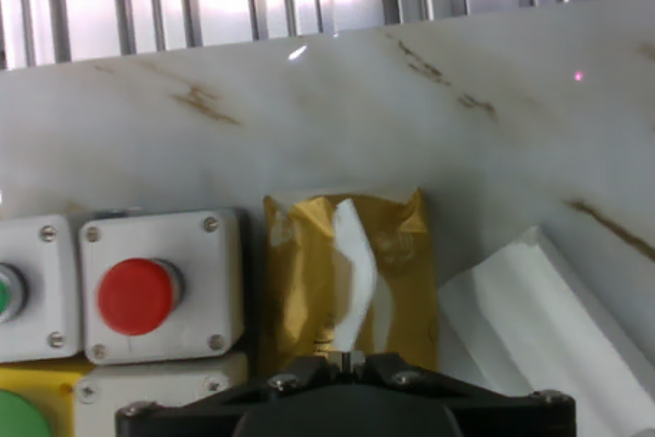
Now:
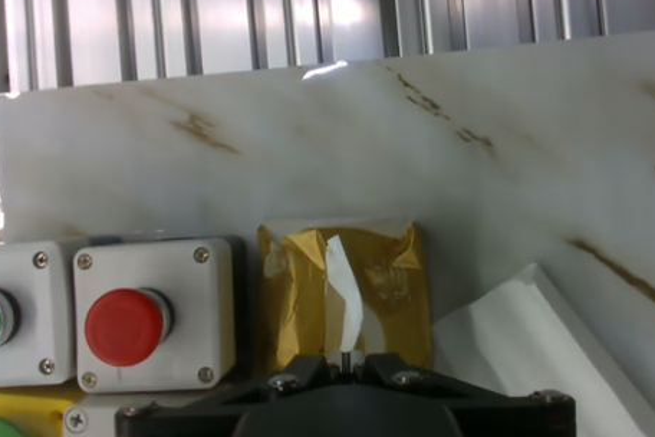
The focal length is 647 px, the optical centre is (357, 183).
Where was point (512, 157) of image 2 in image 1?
[512, 122]
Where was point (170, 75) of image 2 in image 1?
[169, 48]
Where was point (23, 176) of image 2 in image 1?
[22, 153]
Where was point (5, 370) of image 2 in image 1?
[13, 344]
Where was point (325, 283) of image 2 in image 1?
[332, 250]
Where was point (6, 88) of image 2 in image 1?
[3, 65]
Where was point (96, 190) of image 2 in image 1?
[98, 165]
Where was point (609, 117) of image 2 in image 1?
[608, 80]
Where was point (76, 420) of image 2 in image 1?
[87, 391]
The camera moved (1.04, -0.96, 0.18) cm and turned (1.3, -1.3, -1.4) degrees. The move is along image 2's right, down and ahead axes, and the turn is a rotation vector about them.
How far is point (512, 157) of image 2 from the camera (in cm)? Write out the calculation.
Match in image 1: (512, 122)
Lens distortion: small
Corrected for the turn = (512, 122) rotated by (-1.3, 1.3, 1.4) degrees = (529, 140)
Parallax in x = 529 - 512 = 17 px
Pixels from centre = 529 - 357 = 172 px
Depth = (focal length * move right - pixels from centre * move ahead) / parallax = (647 * 1.04 - 172 * 0.18) / 17 = (672.88 - 30.96) / 17 = 641.92 / 17 = 37.8 cm
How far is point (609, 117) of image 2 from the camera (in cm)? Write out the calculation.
Match in image 1: (608, 80)
Lens distortion: small
Corrected for the turn = (608, 80) rotated by (-1.3, 1.3, 1.4) degrees = (626, 100)
Parallax in x = 626 - 609 = 17 px
Pixels from centre = 626 - 357 = 269 px
Depth = (focal length * move right - pixels from centre * move ahead) / parallax = (647 * 1.04 - 269 * 0.18) / 17 = (672.88 - 48.42) / 17 = 624.46 / 17 = 36.7 cm
